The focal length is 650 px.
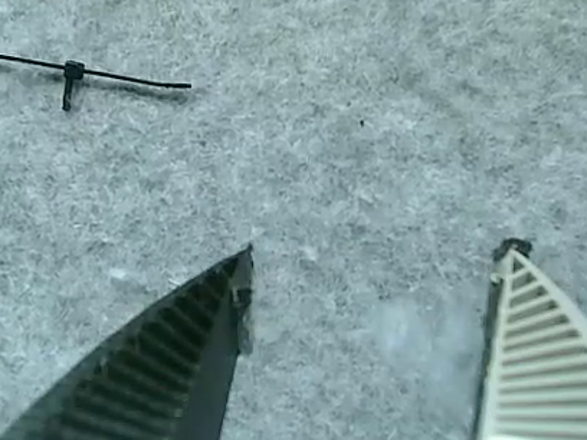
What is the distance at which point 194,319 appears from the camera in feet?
0.372

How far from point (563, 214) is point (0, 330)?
0.505 feet

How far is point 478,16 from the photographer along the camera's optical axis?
0.562ft

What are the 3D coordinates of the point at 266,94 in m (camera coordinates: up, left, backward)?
(0.035, 0.007, -0.177)

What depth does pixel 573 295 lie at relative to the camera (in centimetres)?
16.7

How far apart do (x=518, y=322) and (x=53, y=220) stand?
0.128 meters

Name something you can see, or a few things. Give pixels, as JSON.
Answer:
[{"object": "black cable tie", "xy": [74, 71]}]

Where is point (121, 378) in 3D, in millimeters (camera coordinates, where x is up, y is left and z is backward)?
(-23, 25, -95)

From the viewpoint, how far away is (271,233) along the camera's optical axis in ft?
0.574

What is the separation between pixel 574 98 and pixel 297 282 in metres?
0.086

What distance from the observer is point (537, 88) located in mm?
169

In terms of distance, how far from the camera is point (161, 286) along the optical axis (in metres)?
0.178

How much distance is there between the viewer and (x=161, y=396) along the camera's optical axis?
95mm

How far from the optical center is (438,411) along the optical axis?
0.169 m

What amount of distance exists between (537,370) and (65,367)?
129 mm
